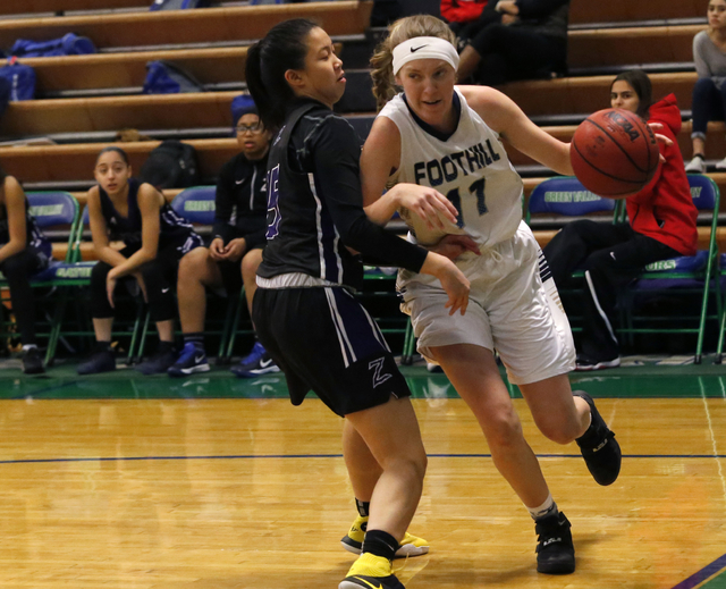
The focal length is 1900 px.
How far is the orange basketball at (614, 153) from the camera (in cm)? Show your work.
Edge pixels: (614, 108), (614, 198)
Real size ≈ 25.3 cm
Size in the image = 198 - 108 = 90 px
Distance from the camera = focal length * real size / size in the image = 1900 * 25.3 / 90 = 534.1 cm
